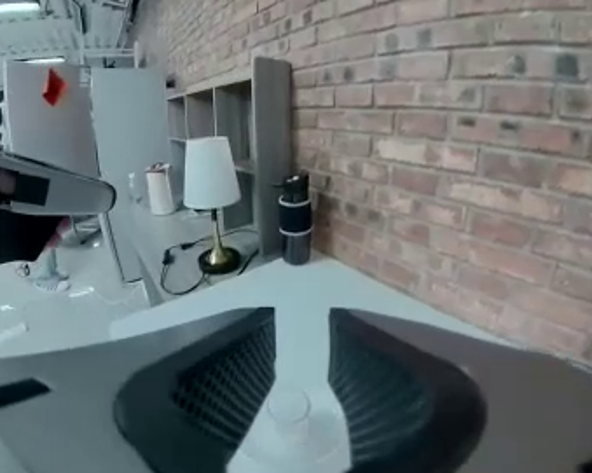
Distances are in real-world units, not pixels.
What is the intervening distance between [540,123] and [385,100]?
1.008ft

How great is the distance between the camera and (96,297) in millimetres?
1721

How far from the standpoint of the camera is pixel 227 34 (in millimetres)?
870

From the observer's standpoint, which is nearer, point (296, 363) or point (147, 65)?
point (296, 363)

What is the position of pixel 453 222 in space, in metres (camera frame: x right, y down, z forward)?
(0.312, -0.019, 0.479)

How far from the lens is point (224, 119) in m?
0.844

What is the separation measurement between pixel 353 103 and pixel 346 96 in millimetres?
28

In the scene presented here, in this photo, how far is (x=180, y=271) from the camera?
2.496 feet

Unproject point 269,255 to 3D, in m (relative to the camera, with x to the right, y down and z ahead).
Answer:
(-0.084, 0.063, 0.855)

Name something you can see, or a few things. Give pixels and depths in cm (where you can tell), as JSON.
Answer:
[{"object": "cup", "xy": [287, 411], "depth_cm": 35.8}, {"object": "dish", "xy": [257, 440]}]

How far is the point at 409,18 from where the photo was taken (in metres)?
0.384

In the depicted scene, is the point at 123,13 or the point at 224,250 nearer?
the point at 224,250

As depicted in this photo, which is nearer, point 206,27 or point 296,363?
point 296,363

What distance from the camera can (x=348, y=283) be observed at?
68.4 centimetres

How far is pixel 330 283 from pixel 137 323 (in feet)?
1.547

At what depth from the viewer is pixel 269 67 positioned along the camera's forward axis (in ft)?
2.062

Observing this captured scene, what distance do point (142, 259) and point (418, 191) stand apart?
83.9 cm

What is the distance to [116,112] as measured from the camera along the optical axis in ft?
4.356
